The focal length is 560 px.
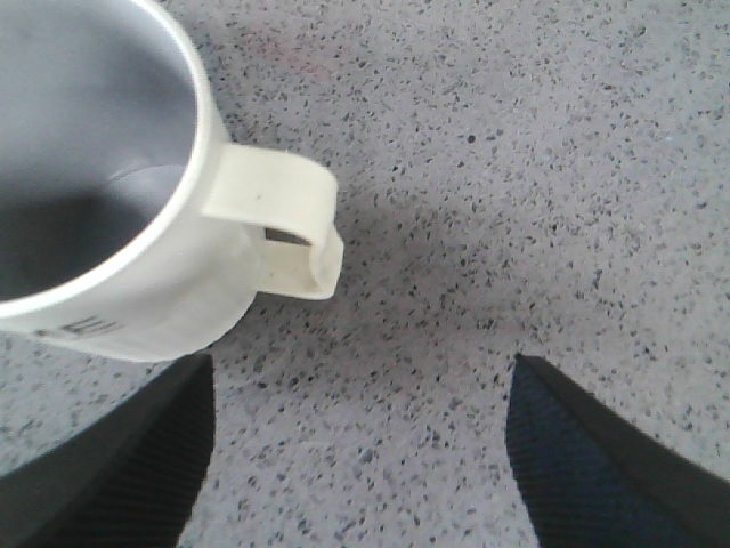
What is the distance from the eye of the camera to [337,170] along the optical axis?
0.733ft

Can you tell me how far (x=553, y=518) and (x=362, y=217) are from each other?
140 millimetres

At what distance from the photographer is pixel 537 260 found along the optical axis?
0.21 metres

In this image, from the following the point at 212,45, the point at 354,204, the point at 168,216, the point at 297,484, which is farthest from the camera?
the point at 212,45

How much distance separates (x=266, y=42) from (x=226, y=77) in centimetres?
2.3

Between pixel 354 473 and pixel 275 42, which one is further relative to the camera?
pixel 275 42

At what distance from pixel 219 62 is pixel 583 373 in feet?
0.62

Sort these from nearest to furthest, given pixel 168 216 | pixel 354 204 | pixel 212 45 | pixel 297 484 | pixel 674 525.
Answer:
pixel 674 525 → pixel 168 216 → pixel 297 484 → pixel 354 204 → pixel 212 45

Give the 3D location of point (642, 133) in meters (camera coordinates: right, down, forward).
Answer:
(0.113, -0.051, 0.227)

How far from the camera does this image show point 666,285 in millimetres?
209

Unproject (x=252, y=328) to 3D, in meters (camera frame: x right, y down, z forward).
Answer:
(-0.040, 0.025, 0.205)

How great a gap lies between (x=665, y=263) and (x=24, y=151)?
22.1cm

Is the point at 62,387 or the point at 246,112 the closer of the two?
the point at 62,387

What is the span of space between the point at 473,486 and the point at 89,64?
0.17 meters

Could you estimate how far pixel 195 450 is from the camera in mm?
101

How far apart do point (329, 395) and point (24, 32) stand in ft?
0.46

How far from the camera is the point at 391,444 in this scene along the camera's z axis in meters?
0.19

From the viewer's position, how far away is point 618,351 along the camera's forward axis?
0.20m

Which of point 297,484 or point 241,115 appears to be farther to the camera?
point 241,115

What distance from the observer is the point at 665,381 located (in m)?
0.20

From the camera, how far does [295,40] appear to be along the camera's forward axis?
0.788 feet

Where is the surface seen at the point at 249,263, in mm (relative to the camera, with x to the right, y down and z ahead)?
(-36, 1, 178)

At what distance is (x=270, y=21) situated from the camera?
0.24 m
